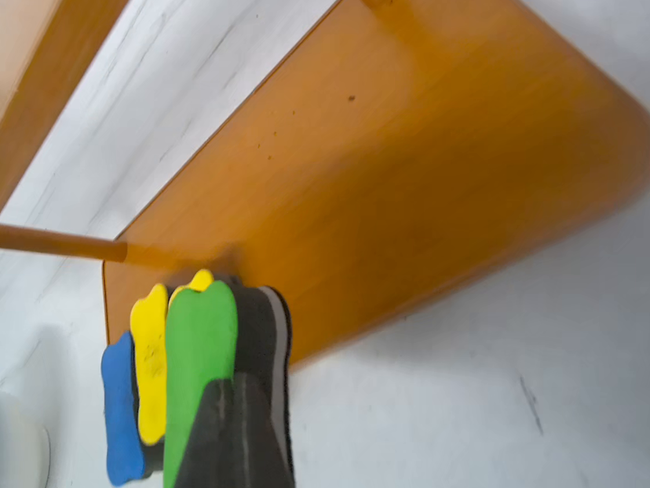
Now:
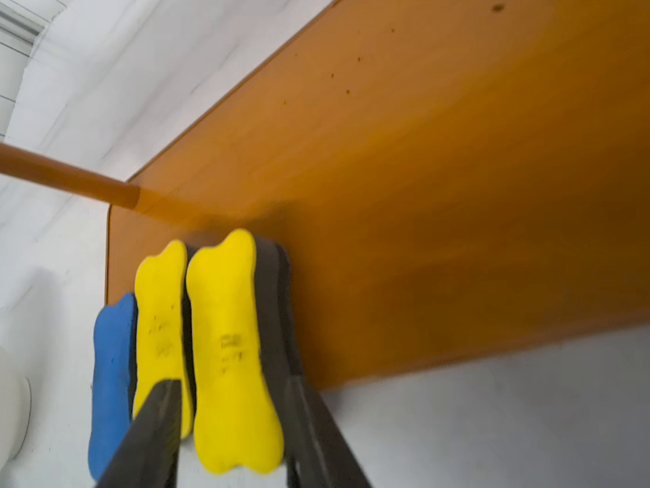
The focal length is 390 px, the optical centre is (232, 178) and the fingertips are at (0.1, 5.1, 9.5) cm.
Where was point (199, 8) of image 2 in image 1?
[160, 88]
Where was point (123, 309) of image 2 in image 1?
[122, 345]
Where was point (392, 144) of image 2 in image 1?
[299, 195]
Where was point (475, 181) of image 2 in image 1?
[348, 218]
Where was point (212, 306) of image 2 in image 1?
[194, 330]
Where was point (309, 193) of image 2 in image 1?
[250, 236]
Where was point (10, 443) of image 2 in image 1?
[35, 486]
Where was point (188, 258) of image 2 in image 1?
[168, 295]
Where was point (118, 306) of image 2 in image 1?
[118, 344]
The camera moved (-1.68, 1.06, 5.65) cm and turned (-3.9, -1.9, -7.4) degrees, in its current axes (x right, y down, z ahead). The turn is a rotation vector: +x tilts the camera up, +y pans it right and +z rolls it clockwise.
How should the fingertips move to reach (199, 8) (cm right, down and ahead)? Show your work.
Same point in image 1: (160, 88)
Lens distortion: small, but non-square pixels can throw off triangulation
Estimated depth ~ 28.0 cm
Right of the camera ~ -2.3 cm
Down from the camera ~ -11.3 cm
Offset = (right, down, depth) - fingertips = (-2.3, -11.3, 28.0) - (0.1, 5.1, 9.5) = (-2.4, -16.4, 18.5) cm
Between the fingers? no
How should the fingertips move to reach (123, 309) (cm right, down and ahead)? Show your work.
Same point in image 1: (122, 345)
Lens distortion: small, but non-square pixels can throw off triangulation
Estimated depth ~ 18.5 cm
Right of the camera ~ -5.2 cm
Down from the camera ~ 5.8 cm
Offset = (right, down, depth) - fingertips = (-5.2, 5.8, 18.5) - (0.1, 5.1, 9.5) = (-5.3, 0.7, 9.0) cm
Between the fingers? no
